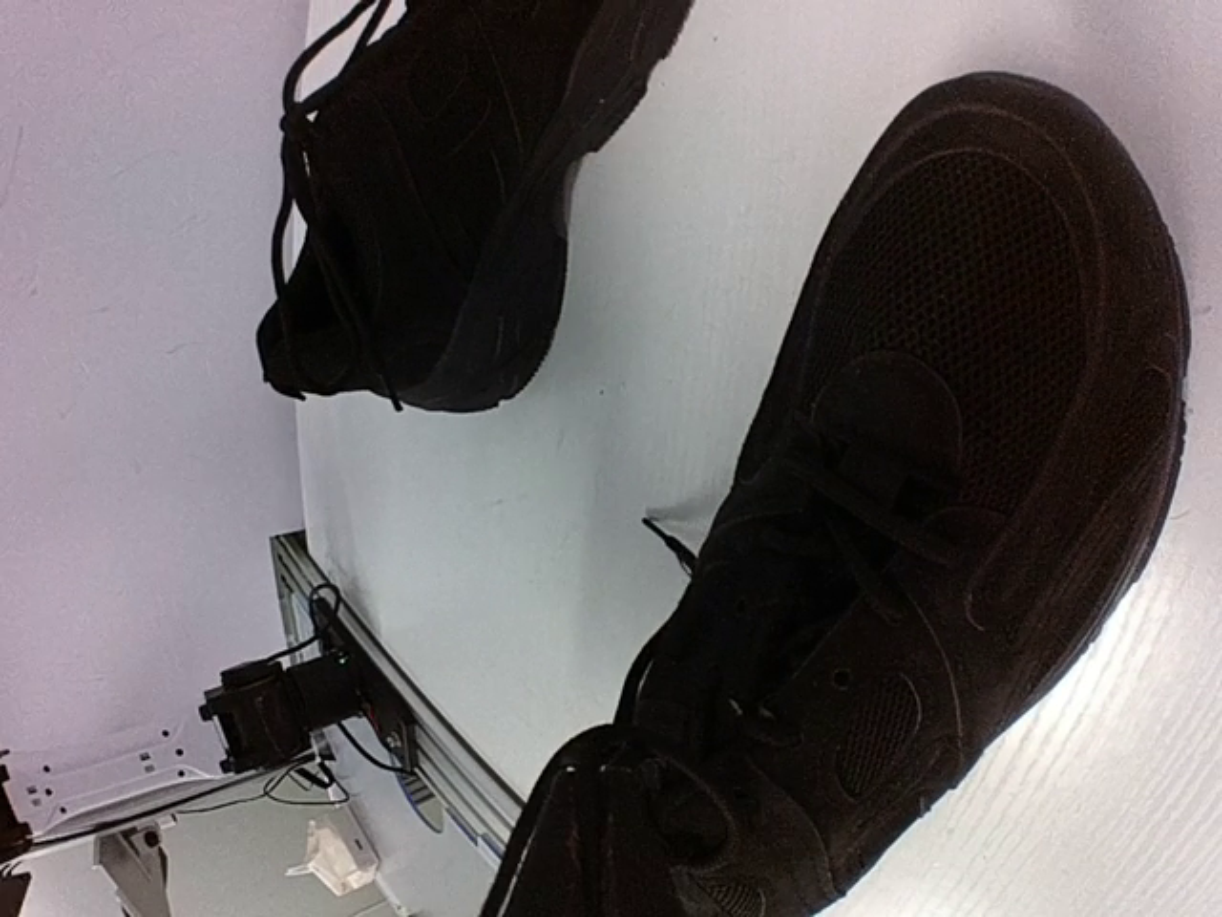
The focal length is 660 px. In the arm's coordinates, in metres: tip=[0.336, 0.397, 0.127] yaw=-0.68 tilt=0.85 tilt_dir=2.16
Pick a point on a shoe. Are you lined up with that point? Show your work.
Shoe: at (936, 524)
Where the gripper would land if it went straight down: (757, 691)
Gap right in the image ~ 0.024 m
Gap up in the image ~ 0.036 m
Image right, in the arm's axes = (cos(yaw), sin(yaw)) = (cos(-0.68), sin(-0.68)) = (0.778, -0.629)
Image up, in the arm's axes = (-sin(yaw), cos(yaw)) = (0.629, 0.778)
Move = gap right * image right + gap up * image up = 0.024 * (0.778, -0.629) + 0.036 * (0.629, 0.778) = (0.041, 0.013) m
New position = tip + move = (0.336, 0.397) + (0.041, 0.013) = (0.377, 0.410) m
Length of the move = sqrt(0.041**2 + 0.013**2) = 0.043 m
Lined up (within 0.02 m)? 0.043 >= 0.02, so no
